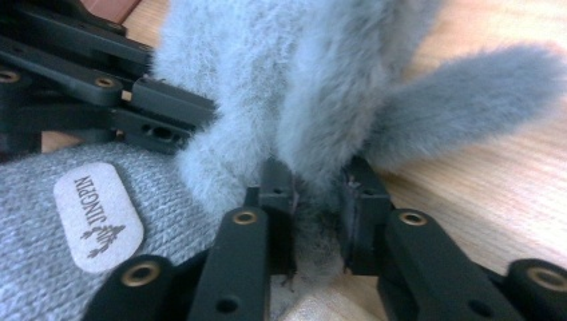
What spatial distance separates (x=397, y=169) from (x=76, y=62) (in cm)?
12.6

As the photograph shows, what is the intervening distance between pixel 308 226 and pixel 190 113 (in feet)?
0.165

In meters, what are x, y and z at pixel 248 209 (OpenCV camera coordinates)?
(-0.008, 0.012, 0.068)

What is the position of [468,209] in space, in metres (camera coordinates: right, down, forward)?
(0.066, 0.017, 0.103)

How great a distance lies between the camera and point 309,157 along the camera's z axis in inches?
3.22

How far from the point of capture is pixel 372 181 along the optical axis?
75 mm

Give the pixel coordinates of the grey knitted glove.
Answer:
(40, 268)

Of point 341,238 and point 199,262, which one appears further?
point 341,238

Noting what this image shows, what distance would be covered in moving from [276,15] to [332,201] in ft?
0.183

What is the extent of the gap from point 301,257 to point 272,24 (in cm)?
6.8

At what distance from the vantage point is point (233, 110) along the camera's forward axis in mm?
90

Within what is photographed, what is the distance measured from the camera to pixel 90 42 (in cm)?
10.4

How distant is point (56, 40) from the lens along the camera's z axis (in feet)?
0.361

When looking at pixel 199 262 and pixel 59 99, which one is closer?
pixel 199 262

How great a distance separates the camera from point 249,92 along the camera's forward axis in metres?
0.096

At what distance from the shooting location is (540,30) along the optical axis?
118 mm

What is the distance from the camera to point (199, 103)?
0.091 metres

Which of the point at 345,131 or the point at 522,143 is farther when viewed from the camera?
the point at 522,143
